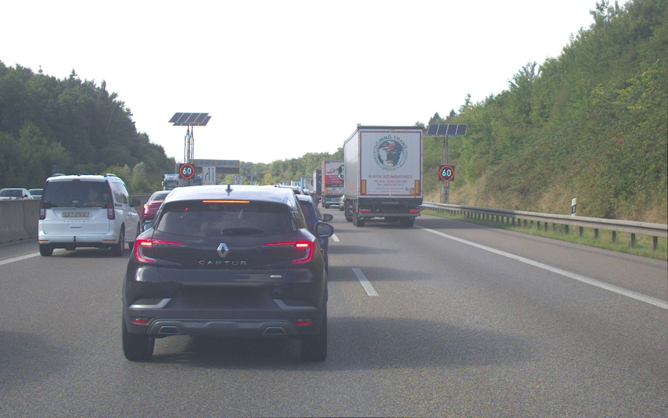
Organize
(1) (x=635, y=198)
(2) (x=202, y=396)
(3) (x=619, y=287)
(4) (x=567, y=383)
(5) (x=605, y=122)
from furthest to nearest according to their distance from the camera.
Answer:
(5) (x=605, y=122), (1) (x=635, y=198), (3) (x=619, y=287), (4) (x=567, y=383), (2) (x=202, y=396)

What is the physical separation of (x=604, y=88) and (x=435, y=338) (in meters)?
61.2

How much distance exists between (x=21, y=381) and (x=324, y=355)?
250cm

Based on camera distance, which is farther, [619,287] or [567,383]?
[619,287]

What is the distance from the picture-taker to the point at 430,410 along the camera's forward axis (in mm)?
8348

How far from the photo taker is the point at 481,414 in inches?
324

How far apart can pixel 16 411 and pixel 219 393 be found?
1.54 metres

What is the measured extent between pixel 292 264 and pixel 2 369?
8.30 ft

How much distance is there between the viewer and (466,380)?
955cm

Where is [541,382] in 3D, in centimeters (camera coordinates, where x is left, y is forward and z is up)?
(-169, 959, -142)

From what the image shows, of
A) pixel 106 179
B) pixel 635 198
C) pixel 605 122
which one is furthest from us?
pixel 605 122

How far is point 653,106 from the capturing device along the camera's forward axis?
57291 mm

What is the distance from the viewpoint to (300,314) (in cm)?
979

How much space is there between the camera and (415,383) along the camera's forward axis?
9462mm

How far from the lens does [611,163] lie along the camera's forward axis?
49436 millimetres

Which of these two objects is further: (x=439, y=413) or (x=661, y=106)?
(x=661, y=106)

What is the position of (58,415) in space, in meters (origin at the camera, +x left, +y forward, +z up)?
(1.85, 8.09, -1.42)

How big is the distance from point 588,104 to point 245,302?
69711 mm

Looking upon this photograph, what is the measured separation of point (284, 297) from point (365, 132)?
36.7 metres

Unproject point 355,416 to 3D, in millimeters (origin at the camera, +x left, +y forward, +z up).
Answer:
(-163, 8144, -1431)

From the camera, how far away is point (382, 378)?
9.74 metres

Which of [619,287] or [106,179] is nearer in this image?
[619,287]

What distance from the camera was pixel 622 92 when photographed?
68.0 metres
